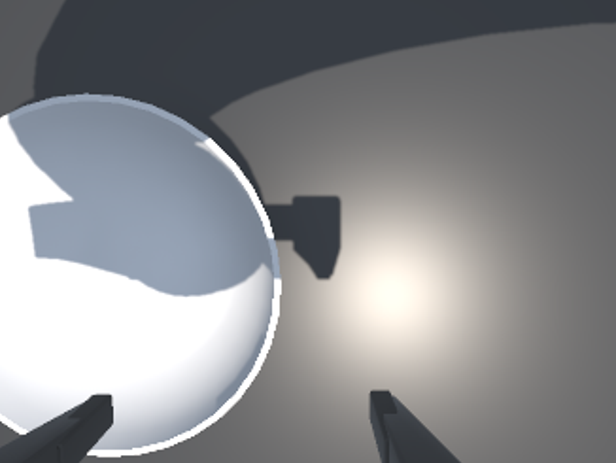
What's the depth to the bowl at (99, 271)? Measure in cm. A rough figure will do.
30 cm

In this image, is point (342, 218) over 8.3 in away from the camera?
Yes

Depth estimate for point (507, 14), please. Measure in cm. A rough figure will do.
29 cm

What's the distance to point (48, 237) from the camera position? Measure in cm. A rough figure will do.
30 cm

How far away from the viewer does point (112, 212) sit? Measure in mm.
301 mm

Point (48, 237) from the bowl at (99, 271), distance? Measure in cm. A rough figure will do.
3 cm

